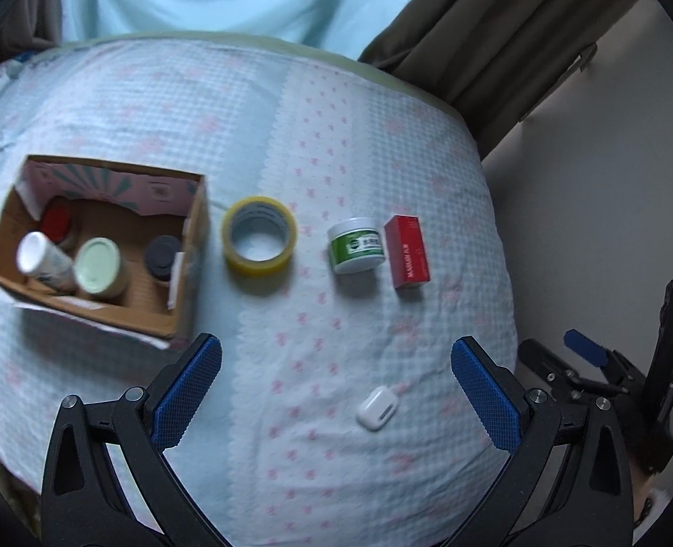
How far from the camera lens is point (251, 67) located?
42.6 cm

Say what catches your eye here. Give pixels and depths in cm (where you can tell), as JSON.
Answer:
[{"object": "cardboard box", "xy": [191, 250], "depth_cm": 24.7}, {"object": "yellow tape roll", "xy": [260, 236], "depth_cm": 35.8}, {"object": "dark-capped container", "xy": [162, 256], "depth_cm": 25.9}, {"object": "pale green lid", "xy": [99, 265]}, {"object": "red carton", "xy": [407, 252], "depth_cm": 38.0}, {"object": "white bottle", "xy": [42, 261]}]

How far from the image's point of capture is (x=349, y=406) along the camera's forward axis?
331 millimetres

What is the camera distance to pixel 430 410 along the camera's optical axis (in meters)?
0.360

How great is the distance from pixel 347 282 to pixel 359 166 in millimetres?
205

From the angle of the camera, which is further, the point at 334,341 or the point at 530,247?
the point at 530,247

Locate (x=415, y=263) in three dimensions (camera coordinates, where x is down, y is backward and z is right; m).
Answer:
(-0.014, -0.379, 0.113)

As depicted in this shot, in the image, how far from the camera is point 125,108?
1.038 ft

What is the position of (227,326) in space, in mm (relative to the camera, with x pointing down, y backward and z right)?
(66, -313, -134)

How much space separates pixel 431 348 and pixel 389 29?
0.743m

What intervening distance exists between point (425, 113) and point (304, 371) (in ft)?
1.987

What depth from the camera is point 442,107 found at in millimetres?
607

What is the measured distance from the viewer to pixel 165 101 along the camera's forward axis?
348mm

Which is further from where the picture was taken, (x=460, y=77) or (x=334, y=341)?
(x=460, y=77)

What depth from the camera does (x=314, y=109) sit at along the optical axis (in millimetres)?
446

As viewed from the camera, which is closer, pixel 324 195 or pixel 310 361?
pixel 310 361

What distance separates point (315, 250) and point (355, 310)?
0.324 ft

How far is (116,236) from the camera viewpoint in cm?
27.9
